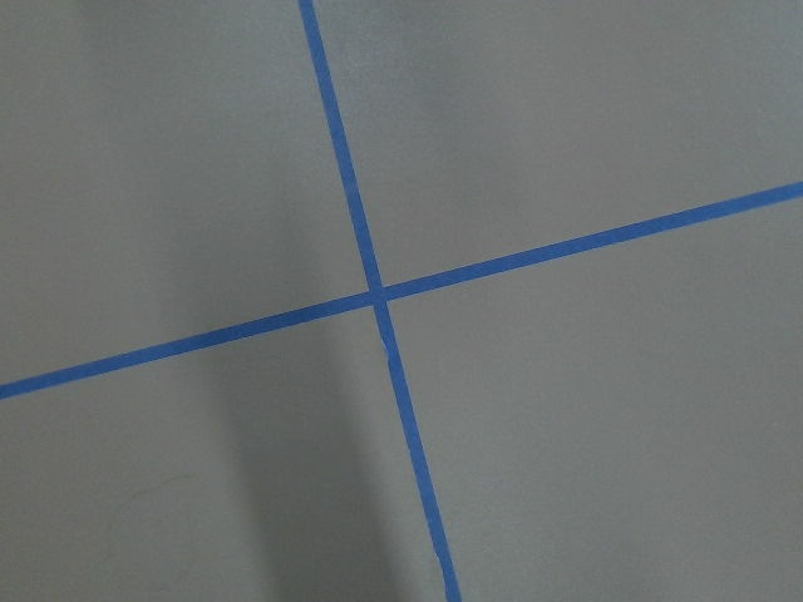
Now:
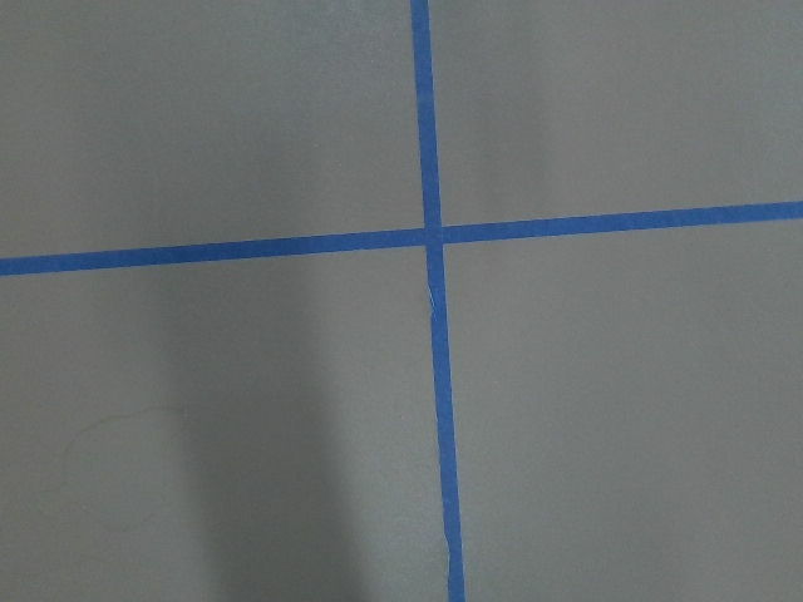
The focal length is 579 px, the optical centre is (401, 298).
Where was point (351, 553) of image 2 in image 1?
[357, 581]
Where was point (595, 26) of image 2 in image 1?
[477, 106]
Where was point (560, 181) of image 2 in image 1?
[473, 233]
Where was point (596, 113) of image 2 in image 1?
[492, 173]
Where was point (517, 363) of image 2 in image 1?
[468, 390]
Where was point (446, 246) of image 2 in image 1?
[389, 302]
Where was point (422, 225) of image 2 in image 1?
[366, 289]
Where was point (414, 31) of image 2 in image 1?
[334, 139]
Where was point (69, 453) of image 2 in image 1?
[111, 528]
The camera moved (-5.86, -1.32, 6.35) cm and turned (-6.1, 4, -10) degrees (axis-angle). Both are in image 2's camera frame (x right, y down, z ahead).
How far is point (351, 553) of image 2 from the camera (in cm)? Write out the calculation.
Match in image 1: (357, 581)
Lens distortion: small
Corrected for the turn = (357, 581) rotated by (6.1, -4, 10) degrees = (277, 496)
Disparity in x = 277 − 351 = -74 px
Pixels from centre = 277 − 401 = -124 px
Depth = (focal length × move right − pixels from centre × move ahead) ÷ disparity = (579 × (-5.86) − (-124) × 6.35) ÷ (-74) = (-3392.94 − (-787.4)) ÷ (-74) = -2605.54 ÷ (-74) = 35.2 cm
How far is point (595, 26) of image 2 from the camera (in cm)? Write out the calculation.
Match in image 1: (477, 106)
Lens distortion: small
Corrected for the turn = (477, 106) rotated by (6.1, -4, 10) degrees = (477, 51)
Disparity in x = 477 − 595 = -118 px
Pixels from centre = 477 − 401 = 76 px
Depth = (focal length × move right − pixels from centre × move ahead) ÷ disparity = (579 × (-5.86) − 76 × 6.35) ÷ (-118) = (-3392.94 − 482.6) ÷ (-118) = -3875.54 ÷ (-118) = 32.8 cm
